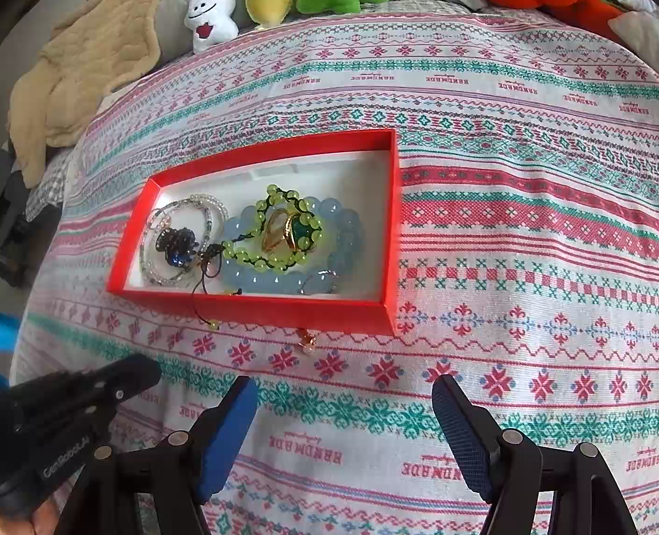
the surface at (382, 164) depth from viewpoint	5.5in
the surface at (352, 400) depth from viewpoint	5.2in
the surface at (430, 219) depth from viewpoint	6.6in
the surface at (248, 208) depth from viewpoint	6.0in
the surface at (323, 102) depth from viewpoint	9.3in
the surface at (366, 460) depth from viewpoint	4.6in
